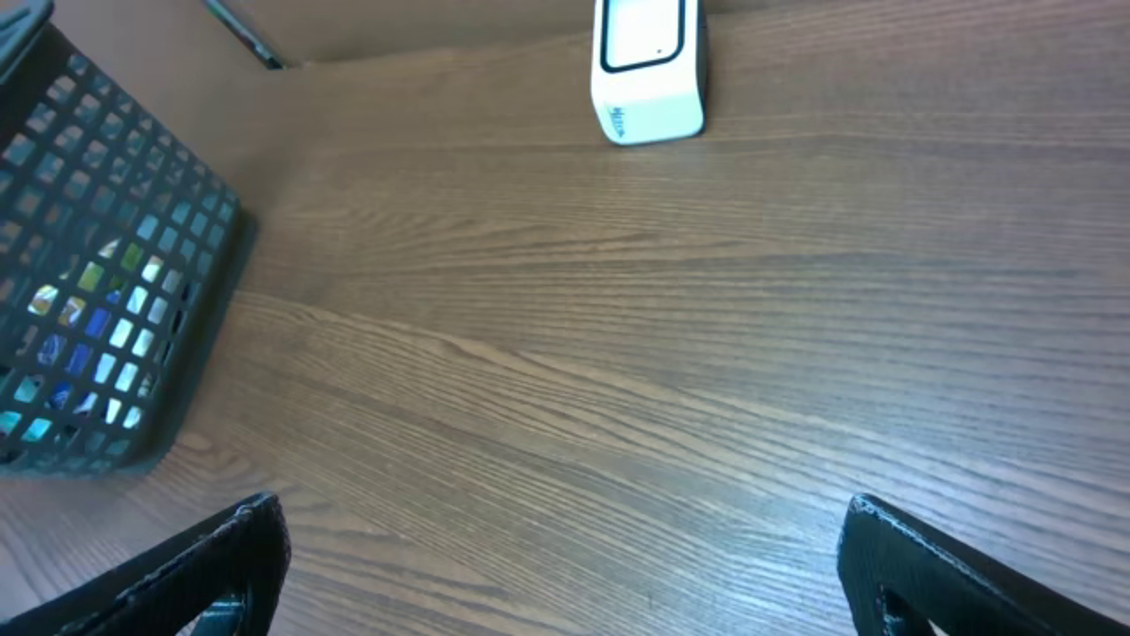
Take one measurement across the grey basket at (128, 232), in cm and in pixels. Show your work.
Physical span ≈ 37.6 cm
Opposite edges: (126, 94), (126, 470)
Apparent span = 470 − 94 = 376 px
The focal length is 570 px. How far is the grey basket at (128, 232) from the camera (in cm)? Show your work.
Distance from the camera = focal length × physical span / apparent span = 570 × 37.6 / 376 = 57.0 cm
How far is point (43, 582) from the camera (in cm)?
58.0
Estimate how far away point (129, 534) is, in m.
0.560
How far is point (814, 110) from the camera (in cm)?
45.1
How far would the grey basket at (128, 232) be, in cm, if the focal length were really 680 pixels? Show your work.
Distance from the camera = focal length × physical span / apparent span = 680 × 37.6 / 376 = 68.0 cm
